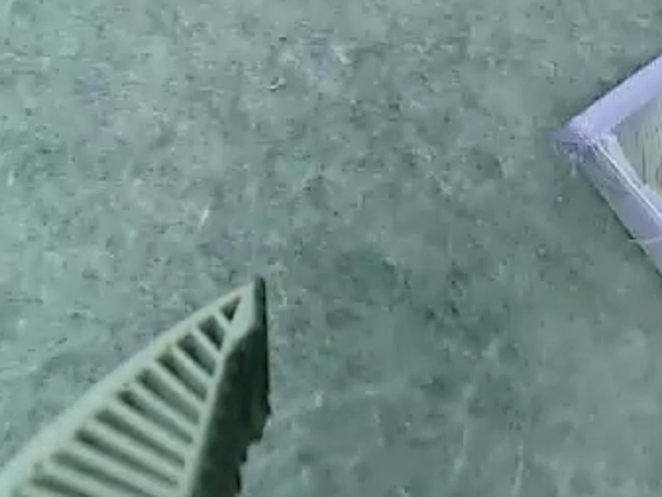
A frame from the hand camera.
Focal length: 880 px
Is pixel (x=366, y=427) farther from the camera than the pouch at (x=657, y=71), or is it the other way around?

the pouch at (x=657, y=71)

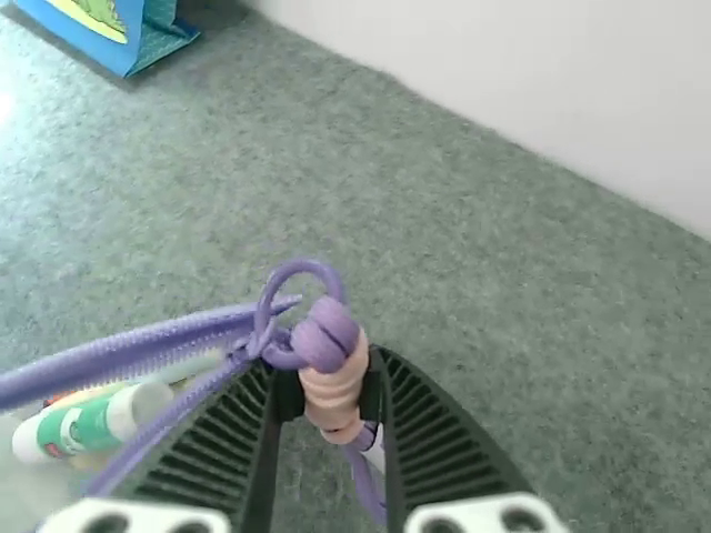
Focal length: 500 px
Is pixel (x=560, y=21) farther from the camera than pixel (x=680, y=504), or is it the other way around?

pixel (x=560, y=21)

